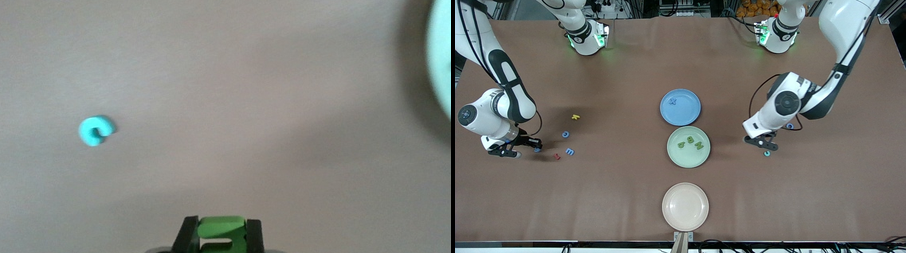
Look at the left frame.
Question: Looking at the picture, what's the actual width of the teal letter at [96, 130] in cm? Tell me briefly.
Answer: Roughly 2.9cm.

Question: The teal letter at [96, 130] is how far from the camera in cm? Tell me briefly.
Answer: About 25.9cm from the camera.

